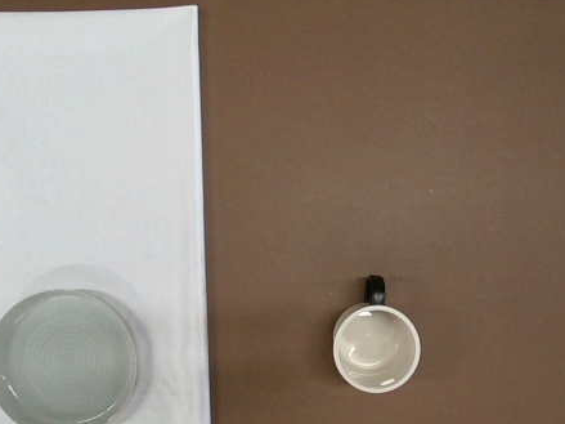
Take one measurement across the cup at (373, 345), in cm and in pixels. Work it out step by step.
Real span ≈ 10.3 cm
Edge pixels: (349, 308), (400, 384)
Span in the image = √((400 - 349)² + (384 - 308)²) = 92 px
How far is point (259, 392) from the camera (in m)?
0.63
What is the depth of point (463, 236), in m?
0.62
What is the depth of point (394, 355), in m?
0.62
